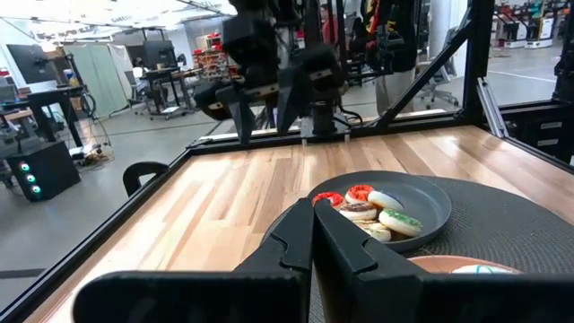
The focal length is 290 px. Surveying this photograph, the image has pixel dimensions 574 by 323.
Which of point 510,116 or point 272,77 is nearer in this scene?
point 272,77

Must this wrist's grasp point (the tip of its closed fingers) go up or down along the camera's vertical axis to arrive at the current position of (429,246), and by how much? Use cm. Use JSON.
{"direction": "down", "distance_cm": 7.8}

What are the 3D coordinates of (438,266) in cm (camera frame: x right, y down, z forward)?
(14.8, 10.2, 28.7)

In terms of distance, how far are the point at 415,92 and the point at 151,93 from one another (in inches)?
192.52

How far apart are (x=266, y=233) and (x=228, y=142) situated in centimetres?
45.0

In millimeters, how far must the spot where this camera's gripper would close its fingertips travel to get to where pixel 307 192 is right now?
403

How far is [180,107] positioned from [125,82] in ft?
3.065

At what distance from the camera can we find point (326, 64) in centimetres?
34.5

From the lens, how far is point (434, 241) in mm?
348

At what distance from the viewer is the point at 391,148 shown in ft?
2.101

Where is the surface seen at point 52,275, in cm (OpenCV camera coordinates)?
(-30.7, 14.5, 37.2)

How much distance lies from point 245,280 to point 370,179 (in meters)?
0.496

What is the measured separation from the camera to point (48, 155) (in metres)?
2.979

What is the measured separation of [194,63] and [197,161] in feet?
14.580

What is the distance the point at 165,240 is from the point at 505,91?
12.225ft

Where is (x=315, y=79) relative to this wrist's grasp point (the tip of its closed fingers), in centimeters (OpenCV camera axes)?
(2.2, -12.4, 24.9)

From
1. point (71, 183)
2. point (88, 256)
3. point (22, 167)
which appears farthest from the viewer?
point (71, 183)

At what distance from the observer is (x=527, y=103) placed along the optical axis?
71.2cm

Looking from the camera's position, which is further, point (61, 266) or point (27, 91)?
point (27, 91)

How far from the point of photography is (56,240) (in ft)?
7.067

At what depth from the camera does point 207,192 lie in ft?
1.844

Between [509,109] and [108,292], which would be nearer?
[108,292]

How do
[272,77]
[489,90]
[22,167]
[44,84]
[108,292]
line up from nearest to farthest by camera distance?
[108,292] → [272,77] → [489,90] → [22,167] → [44,84]

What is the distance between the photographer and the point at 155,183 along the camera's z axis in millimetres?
618

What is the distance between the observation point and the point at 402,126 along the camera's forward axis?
2.351 ft

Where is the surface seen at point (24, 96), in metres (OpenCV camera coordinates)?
(-3.115, -0.798, 3.381)

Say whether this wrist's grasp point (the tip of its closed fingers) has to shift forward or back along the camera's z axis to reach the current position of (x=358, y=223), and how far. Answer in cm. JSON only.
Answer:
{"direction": "forward", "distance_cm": 24.5}
